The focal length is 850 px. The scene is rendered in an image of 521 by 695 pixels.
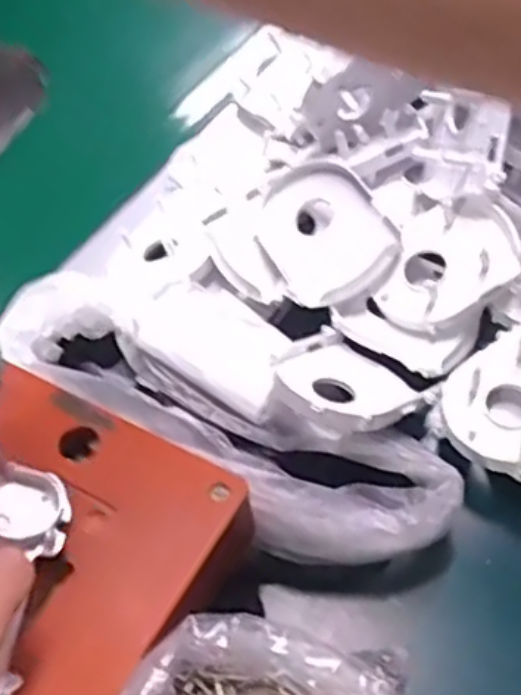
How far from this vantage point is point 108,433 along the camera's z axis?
0.376 meters

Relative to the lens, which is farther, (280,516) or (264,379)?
(264,379)

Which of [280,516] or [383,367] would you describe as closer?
[280,516]

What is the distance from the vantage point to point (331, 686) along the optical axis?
11.75 inches

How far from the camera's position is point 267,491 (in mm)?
381

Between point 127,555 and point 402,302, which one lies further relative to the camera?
point 402,302

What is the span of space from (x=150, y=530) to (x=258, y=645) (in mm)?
69

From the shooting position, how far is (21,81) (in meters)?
0.282

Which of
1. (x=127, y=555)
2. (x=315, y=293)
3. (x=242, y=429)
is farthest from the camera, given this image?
(x=315, y=293)

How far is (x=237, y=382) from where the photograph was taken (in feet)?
1.429

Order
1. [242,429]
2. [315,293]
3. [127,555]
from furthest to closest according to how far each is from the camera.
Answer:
1. [315,293]
2. [242,429]
3. [127,555]

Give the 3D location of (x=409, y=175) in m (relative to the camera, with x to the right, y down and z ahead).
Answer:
(0.092, -0.106, 0.512)

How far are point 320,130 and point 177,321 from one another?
15.9 cm

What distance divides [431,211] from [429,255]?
2.7cm

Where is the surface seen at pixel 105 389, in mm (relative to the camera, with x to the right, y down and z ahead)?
(-73, 19, 405)

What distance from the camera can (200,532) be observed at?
35.2 centimetres

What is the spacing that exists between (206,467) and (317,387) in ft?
0.281

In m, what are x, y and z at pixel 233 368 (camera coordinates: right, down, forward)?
(-0.014, 0.011, 0.439)

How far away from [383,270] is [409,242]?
3.4 cm

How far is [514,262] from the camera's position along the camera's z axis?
0.441m

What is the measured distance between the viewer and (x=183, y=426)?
15.67 inches

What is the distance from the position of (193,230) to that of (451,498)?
216 mm

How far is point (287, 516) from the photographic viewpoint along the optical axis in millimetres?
381
